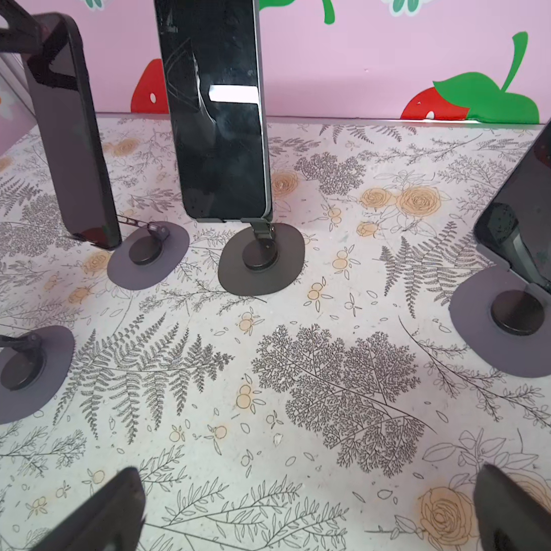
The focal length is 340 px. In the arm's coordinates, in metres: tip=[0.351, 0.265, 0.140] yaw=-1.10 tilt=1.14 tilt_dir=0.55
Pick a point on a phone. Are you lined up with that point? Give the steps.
Phone: pixel (209, 32)
Going straight down, the gripper lands at: (343, 533)
Gap right in the picture ≈ -0.055 m
Gap up in the picture ≈ 0.242 m
Picture right, in the arm's axes = (cos(yaw), sin(yaw)) = (cos(-1.10), sin(-1.10)) = (0.454, -0.891)
Picture up, in the arm's axes = (-sin(yaw), cos(yaw)) = (0.891, 0.454)
Move = gap right × picture right + gap up × picture up = -0.055 × (0.454, -0.891) + 0.242 × (0.891, 0.454) = (0.191, 0.159) m
Target = tip + move = (0.351, 0.265) + (0.191, 0.159) = (0.542, 0.424) m
Distance to move = √(0.191² + 0.159²) = 0.249 m
Lined up (within 0.02 m)? 0.249 ≥ 0.02, so no
